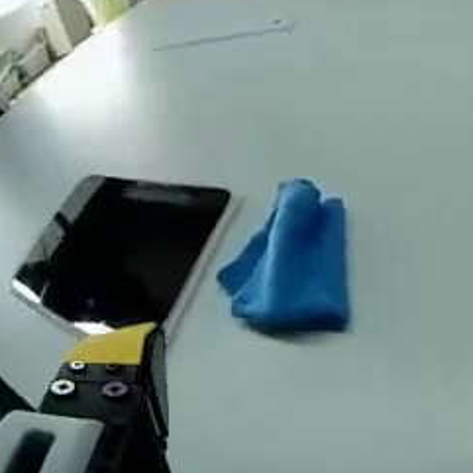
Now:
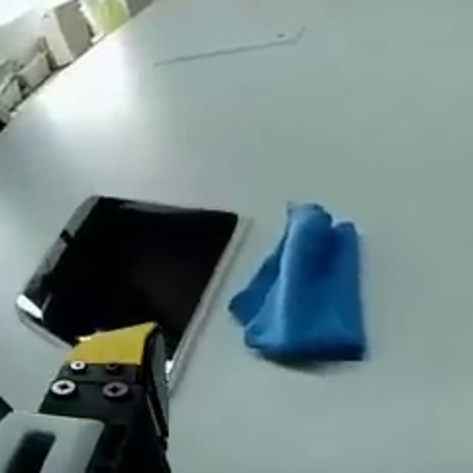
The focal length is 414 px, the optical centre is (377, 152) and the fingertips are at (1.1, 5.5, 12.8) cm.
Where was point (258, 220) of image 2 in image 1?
[249, 199]
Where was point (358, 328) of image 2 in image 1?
[343, 300]
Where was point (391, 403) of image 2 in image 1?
[375, 375]
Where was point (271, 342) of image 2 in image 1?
[257, 311]
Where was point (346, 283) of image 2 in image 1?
[332, 256]
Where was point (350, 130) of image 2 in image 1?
[342, 113]
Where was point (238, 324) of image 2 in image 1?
[226, 295]
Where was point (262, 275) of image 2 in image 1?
[250, 248]
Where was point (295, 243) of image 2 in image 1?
[284, 216]
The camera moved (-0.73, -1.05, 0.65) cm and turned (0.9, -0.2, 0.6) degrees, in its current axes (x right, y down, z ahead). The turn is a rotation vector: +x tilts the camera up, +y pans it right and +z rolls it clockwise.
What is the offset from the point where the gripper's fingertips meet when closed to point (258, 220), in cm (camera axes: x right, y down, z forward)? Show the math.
In image 1: (249, 199)
Lens distortion: too large to triangulate
Estimated depth ≈ 30.9 cm
Right of the camera ≈ -9.3 cm
Down from the camera ≈ 5.3 cm
From the fingertips = (right, down, depth) - fingertips = (-9.3, 5.3, 30.9) - (1.1, 5.5, 12.8) = (-10.4, -0.2, 18.1) cm
Between the fingers? no
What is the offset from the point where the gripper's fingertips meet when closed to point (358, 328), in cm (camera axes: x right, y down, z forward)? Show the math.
In image 1: (343, 300)
Lens distortion: too large to triangulate
Estimated depth ≈ 22.2 cm
Right of the camera ≈ -1.1 cm
Down from the camera ≈ 10.1 cm
From the fingertips = (right, down, depth) - fingertips = (-1.1, 10.1, 22.2) - (1.1, 5.5, 12.8) = (-2.2, 4.6, 9.4) cm
Between the fingers? no
